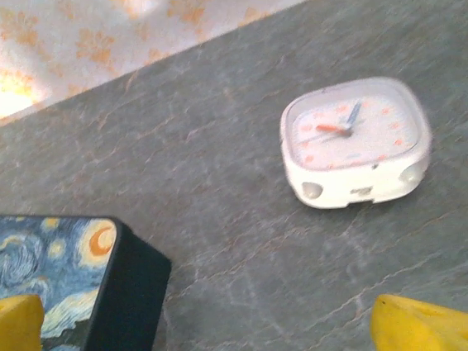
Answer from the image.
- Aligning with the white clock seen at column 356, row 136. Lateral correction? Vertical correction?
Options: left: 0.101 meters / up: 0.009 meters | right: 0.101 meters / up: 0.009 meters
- right: 0.101 meters / up: 0.009 meters
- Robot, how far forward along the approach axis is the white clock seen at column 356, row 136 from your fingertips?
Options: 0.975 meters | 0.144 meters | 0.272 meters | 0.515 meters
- 0.144 meters
